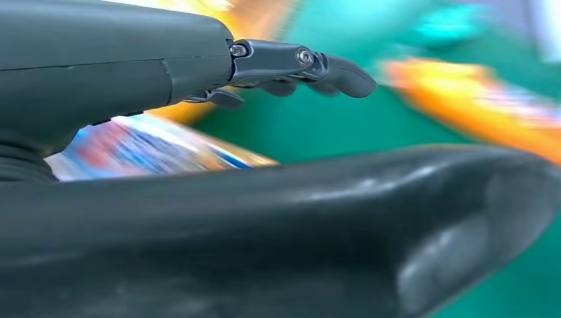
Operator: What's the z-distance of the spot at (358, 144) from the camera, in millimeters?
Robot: 337 mm
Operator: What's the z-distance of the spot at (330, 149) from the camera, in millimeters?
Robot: 328 mm
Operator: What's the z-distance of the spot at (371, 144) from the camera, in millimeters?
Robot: 340 mm
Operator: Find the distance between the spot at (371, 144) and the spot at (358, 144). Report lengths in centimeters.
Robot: 1.7 cm
